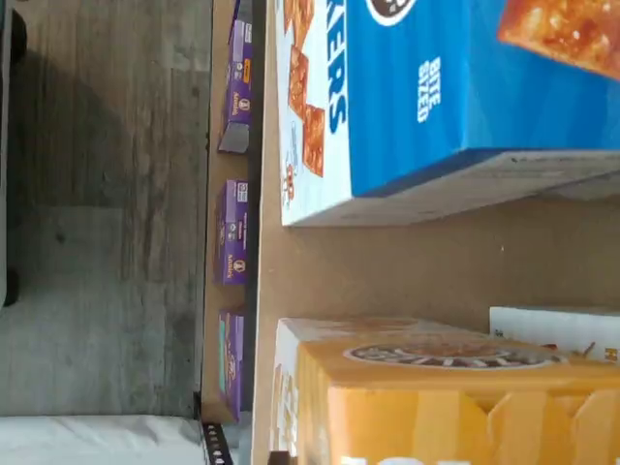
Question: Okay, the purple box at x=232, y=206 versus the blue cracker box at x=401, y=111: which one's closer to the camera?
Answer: blue cracker box

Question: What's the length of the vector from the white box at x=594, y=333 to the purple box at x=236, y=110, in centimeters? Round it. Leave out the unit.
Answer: 61

